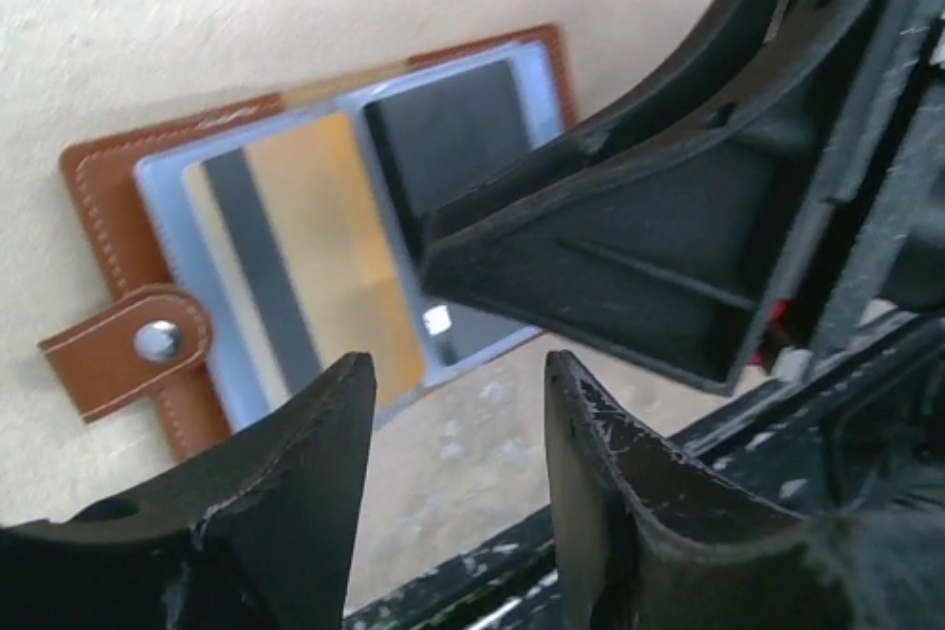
- Sideways, where's the card holder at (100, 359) compared to the fingertips? Give it in m.
= 0.079 to the left
- How deep is the card holder relative to the fingertips, in the gripper's pointing direction? Give it in m. Digits only.
= 0.010
